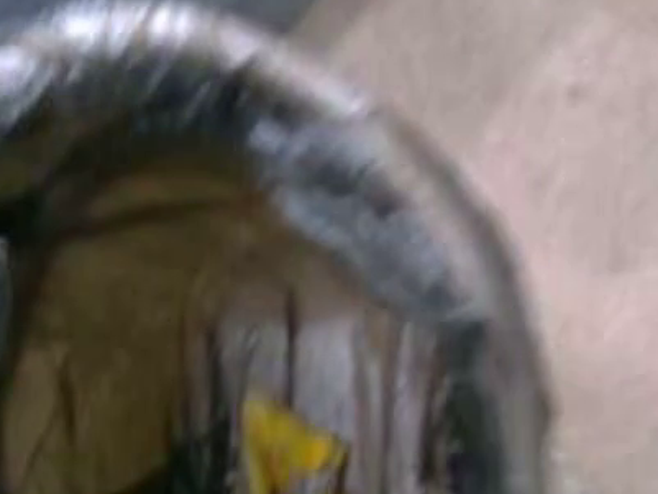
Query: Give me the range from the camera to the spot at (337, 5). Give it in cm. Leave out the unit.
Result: 91.7
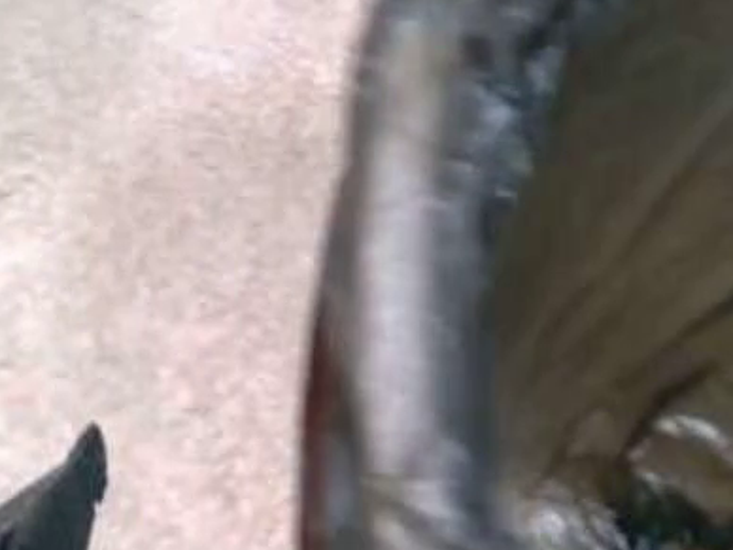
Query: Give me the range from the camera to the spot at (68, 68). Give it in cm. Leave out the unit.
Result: 46.2
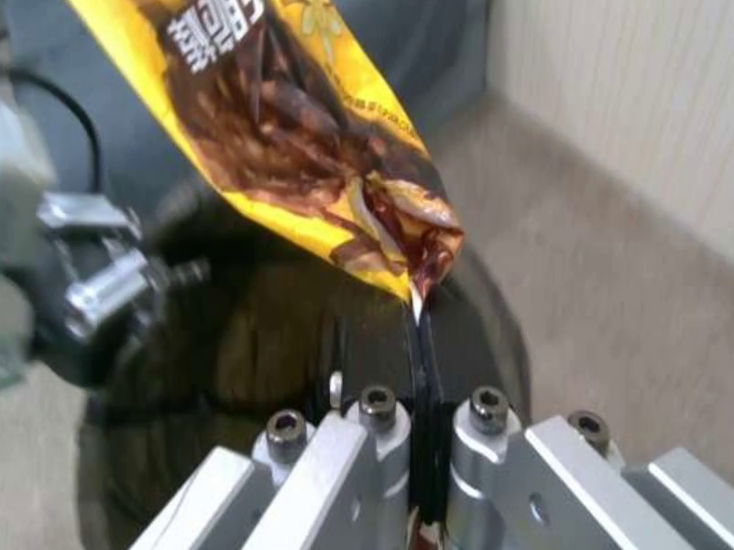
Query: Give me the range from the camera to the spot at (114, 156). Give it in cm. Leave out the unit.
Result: 61.2
